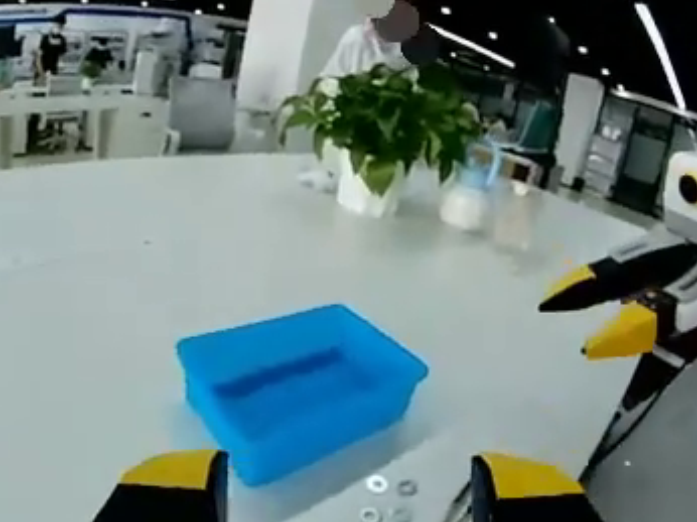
[request] Report the depth value at point [426, 226]. In m, please. Leave out the unit.
[reply] 0.876
[request] Report the depth value at point [520, 398]. In m, please. Leave out the unit.
[reply] 0.393
[request] Report the depth value at point [146, 430]. In m, please. Leave out the unit.
[reply] 0.277
[request] Report the depth value at point [99, 331]. In m, please. Leave out the unit.
[reply] 0.368
